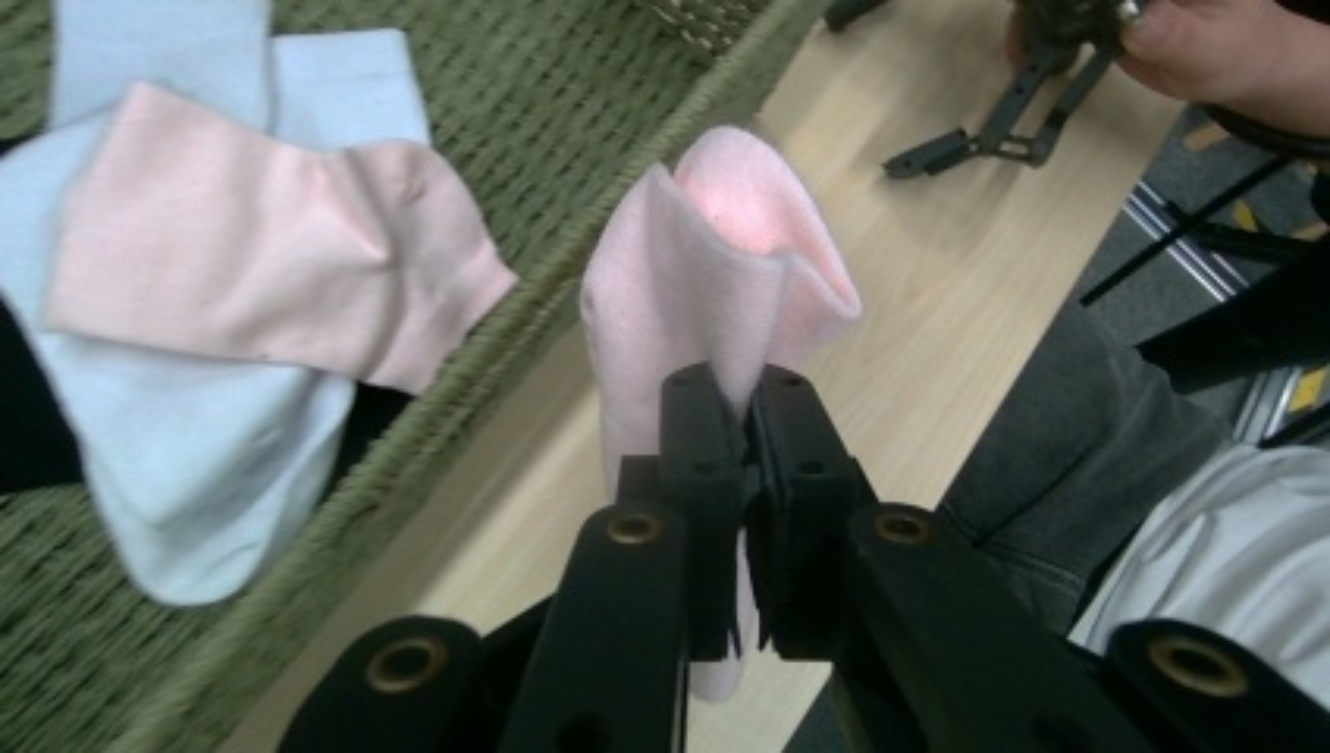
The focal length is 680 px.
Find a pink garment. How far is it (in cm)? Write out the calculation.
Location: (255, 249)
Opposite edges: (266, 357), (307, 151)
Size in the image = √((307 - 266)² + (357 - 151)²) = 210 px
True size ≈ 7.3 cm
Depth = focal length × true size / size in the image = 680 × 7.3 / 210 = 23.6 cm
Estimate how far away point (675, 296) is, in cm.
12.0
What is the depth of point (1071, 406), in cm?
43.0
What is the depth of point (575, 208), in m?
0.290
